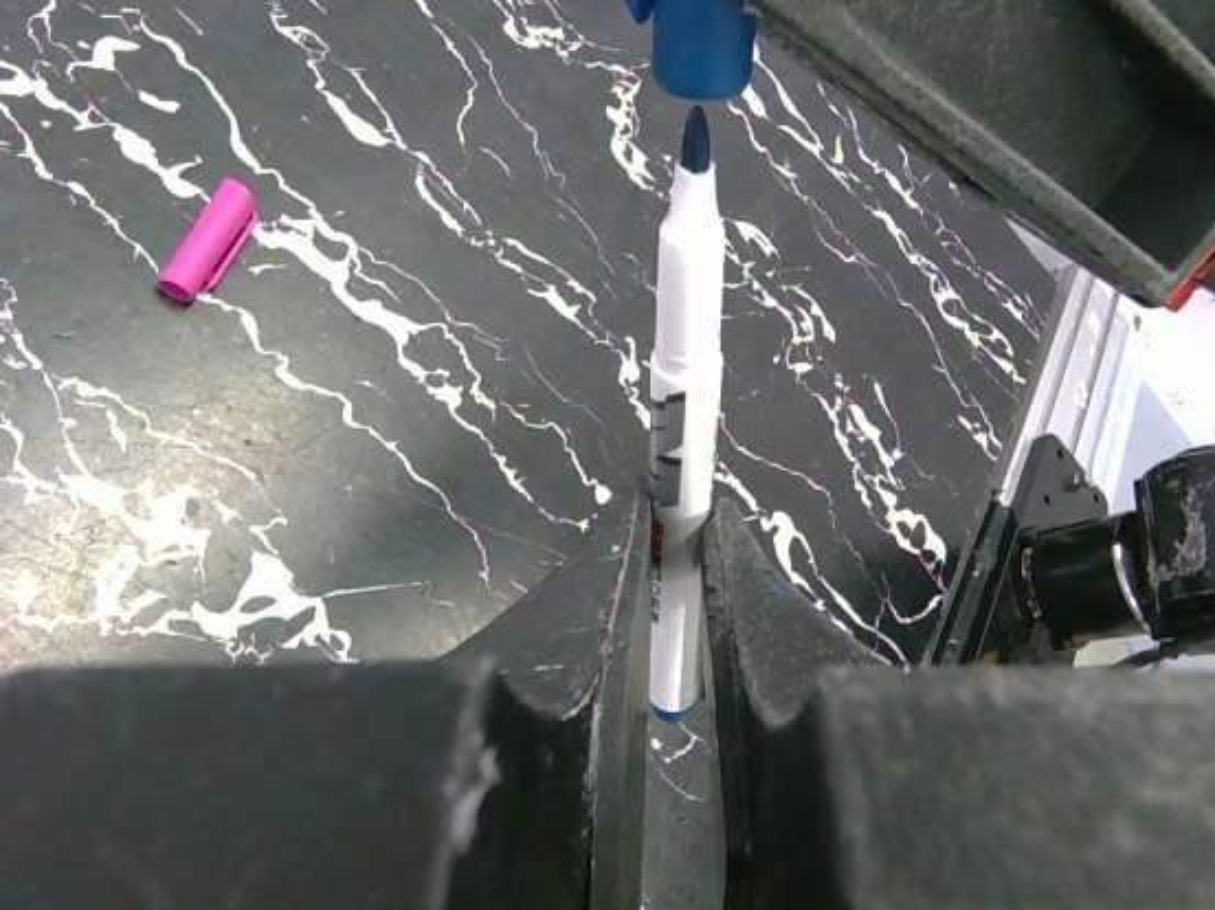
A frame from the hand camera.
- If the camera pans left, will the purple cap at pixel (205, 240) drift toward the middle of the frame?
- yes
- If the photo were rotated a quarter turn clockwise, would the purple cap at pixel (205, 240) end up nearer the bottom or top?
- top
